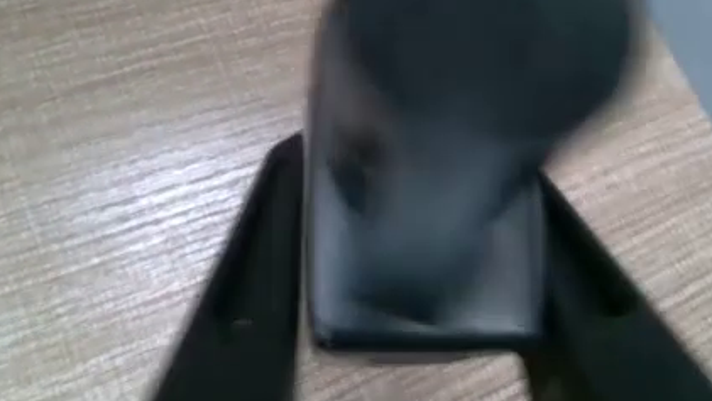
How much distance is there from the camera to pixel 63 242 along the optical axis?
0.155 m

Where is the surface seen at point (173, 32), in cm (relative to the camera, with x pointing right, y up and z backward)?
(-6.1, 5.6, -18.2)

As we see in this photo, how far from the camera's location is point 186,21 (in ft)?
0.606

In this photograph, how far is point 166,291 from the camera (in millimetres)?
158

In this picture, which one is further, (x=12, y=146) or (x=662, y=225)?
(x=662, y=225)

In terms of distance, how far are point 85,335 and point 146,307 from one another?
17 mm

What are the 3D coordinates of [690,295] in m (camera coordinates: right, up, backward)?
(0.121, -0.034, -0.202)

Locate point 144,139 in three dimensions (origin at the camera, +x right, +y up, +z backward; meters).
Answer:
(-0.066, 0.019, -0.170)

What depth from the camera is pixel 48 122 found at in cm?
16.4

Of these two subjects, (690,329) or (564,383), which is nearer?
(564,383)

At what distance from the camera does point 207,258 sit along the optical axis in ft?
0.542

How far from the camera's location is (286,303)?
8.5 cm

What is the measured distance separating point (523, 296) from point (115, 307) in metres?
0.116

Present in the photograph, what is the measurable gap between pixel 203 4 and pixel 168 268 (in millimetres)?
92

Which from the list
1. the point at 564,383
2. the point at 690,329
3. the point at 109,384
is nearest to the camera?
the point at 564,383

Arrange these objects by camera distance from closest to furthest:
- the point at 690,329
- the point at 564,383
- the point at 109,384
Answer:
the point at 564,383
the point at 109,384
the point at 690,329

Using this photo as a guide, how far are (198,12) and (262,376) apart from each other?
14.8 cm

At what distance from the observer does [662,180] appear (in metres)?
0.213

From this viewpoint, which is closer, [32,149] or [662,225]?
[32,149]

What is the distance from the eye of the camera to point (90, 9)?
6.99 inches

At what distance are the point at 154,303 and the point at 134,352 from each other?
14 millimetres

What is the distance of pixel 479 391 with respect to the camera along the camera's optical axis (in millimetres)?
173

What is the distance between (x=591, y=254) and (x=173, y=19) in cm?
15.3
